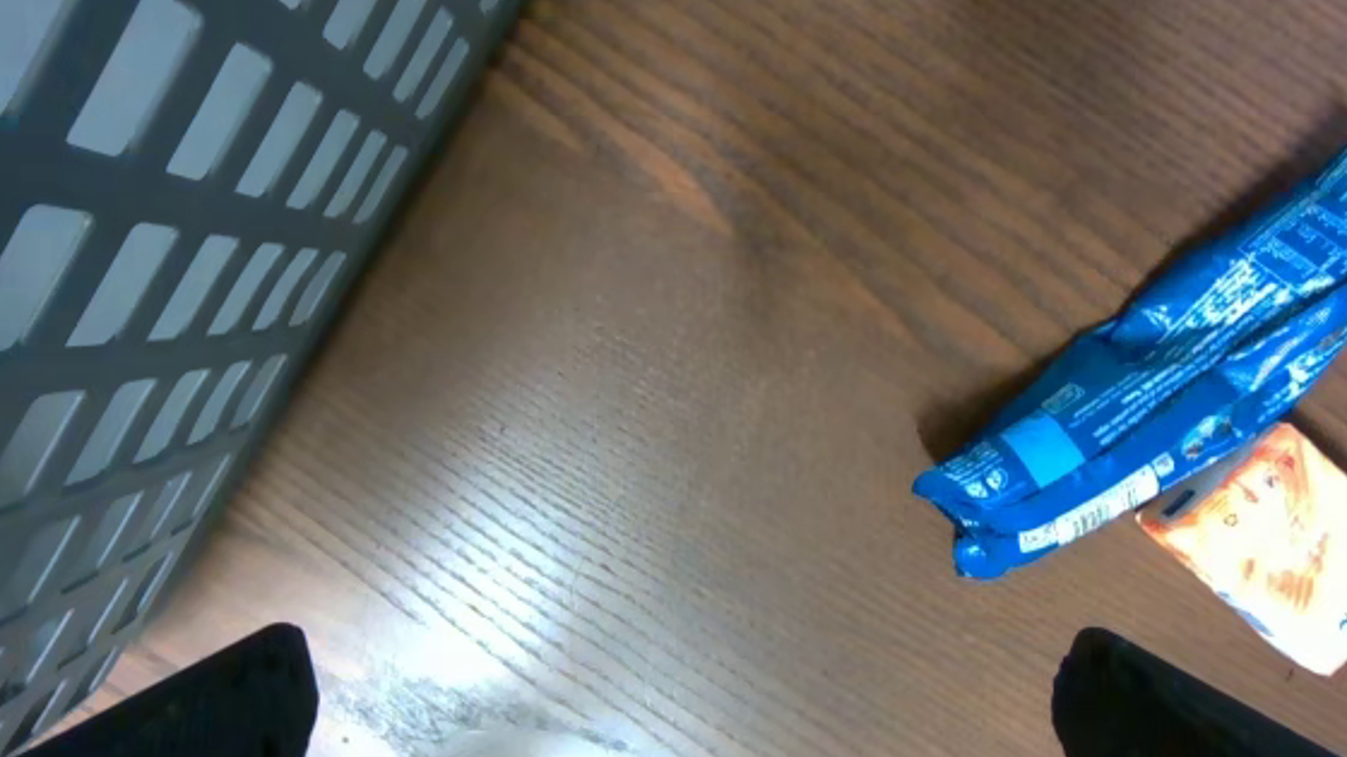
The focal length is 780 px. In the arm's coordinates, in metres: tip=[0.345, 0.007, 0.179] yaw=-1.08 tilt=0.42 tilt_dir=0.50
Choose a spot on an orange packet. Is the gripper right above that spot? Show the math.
Orange packet: at (1276, 527)
Where the gripper would land: (678, 468)
Offset right in the picture ≈ 0.192 m
Offset up in the picture ≈ -0.013 m
Picture right, in the arm's axes = (cos(yaw), sin(yaw)) = (cos(-1.08), sin(-1.08)) = (0.471, -0.882)
Picture up, in the arm's axes = (-sin(yaw), cos(yaw)) = (0.882, 0.471)
Move = offset right × picture right + offset up × picture up = 0.192 × (0.471, -0.882) + (-0.013) × (0.882, 0.471) = (0.079, -0.175) m
New position = tip + move = (0.345, 0.007) + (0.079, -0.175) = (0.424, -0.168) m
Distance to move = √(0.079² + (-0.175)²) = 0.192 m
Lined up (within 0.02 m)? 0.192 ≥ 0.02, so no
